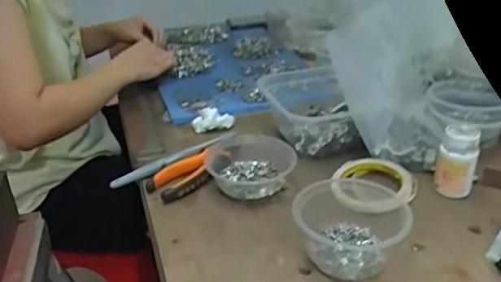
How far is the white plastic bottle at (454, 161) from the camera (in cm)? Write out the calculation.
Opposite edges: (466, 124), (449, 198)
Real span ~ 9.3 cm
Span in the image = sqrt((466 - 449)**2 + (198 - 124)**2) = 76 px
Focal length ~ 490 px
Depth = focal length * real span / span in the image = 490 * 9.3 / 76 = 60.0 cm
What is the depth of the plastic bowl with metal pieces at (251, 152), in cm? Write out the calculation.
Opposite edges: (204, 163), (296, 163)
Real span ~ 12.0 cm
Span in the image = 296 - 204 = 92 px
Depth = focal length * real span / span in the image = 490 * 12.0 / 92 = 63.9 cm
